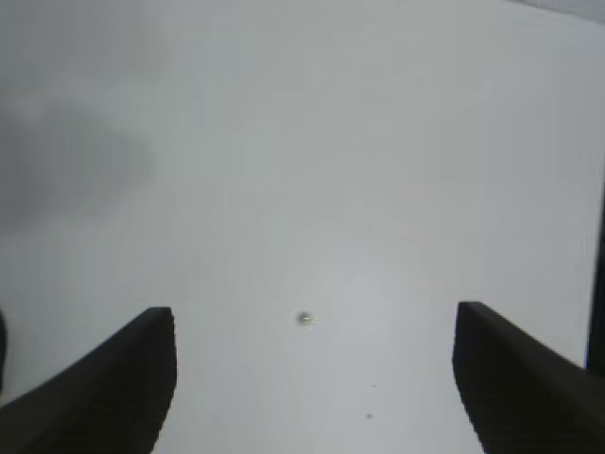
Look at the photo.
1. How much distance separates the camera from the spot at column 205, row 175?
32.2 cm.
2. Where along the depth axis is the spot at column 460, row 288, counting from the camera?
37.4 cm.
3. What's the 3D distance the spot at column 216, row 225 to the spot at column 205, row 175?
3.4 cm.
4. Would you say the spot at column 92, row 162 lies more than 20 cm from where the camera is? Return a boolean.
True
